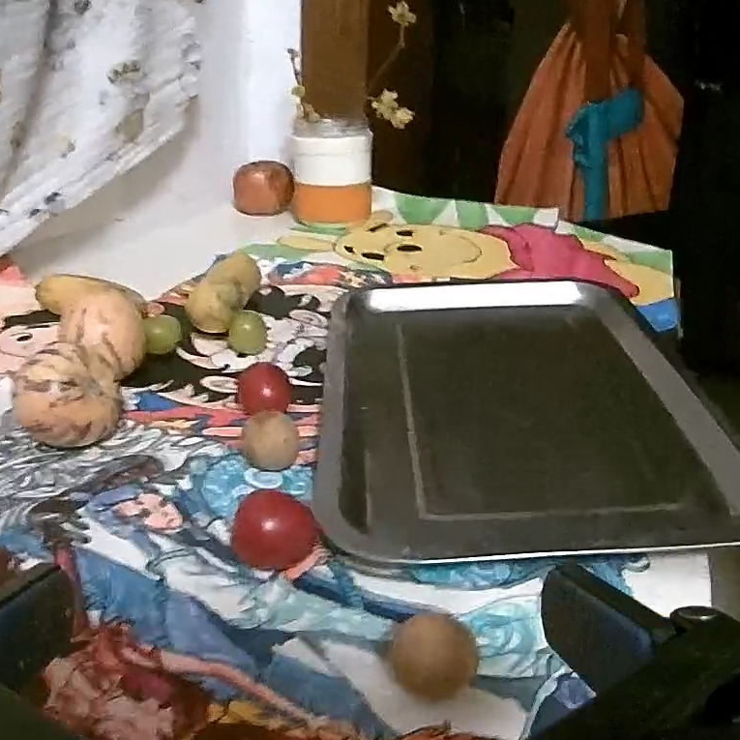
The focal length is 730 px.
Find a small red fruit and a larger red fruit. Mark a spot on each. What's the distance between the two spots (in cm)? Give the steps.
Small red fruit: at (264, 389), depth ≈ 36.9 cm
Larger red fruit: at (272, 527), depth ≈ 26.4 cm
Offset across the image ≈ 5.3 cm
Depth offset = 36.9 − 26.4 = 10.5 cm
Straight-line distance = √(offset across the image² + depth offset²) = √(5.3² + 10.5²) = 11.8 cm
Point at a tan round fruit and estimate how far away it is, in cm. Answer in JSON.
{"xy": [270, 440], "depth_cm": 32.5}
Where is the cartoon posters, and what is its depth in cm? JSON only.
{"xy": [125, 561], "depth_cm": 26.2}
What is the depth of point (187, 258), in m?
0.633
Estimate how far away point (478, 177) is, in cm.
101.9
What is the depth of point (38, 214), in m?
0.538
